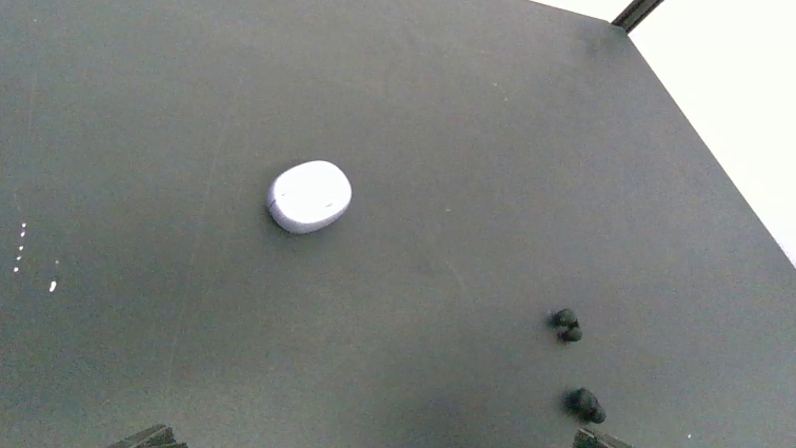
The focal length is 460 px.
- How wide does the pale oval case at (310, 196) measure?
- 6.2 cm
